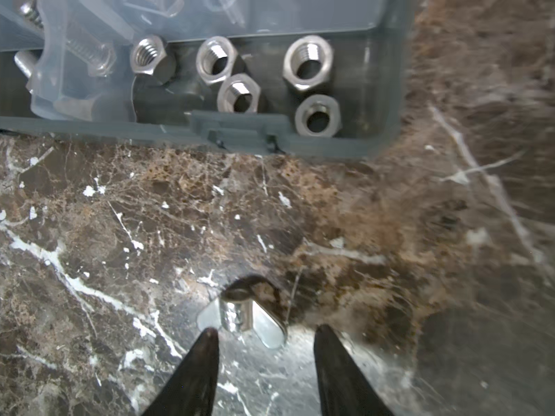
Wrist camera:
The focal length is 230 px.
### Laying a cloth over one half of the frame, right or left, which half leaves the part of the grey plastic organizer box seen at 77,126 uncovered?
Options: right | left
right

### Does the grey plastic organizer box seen at 77,126 come after or before the image centre in a right-to-left scan?
Options: before | after
after

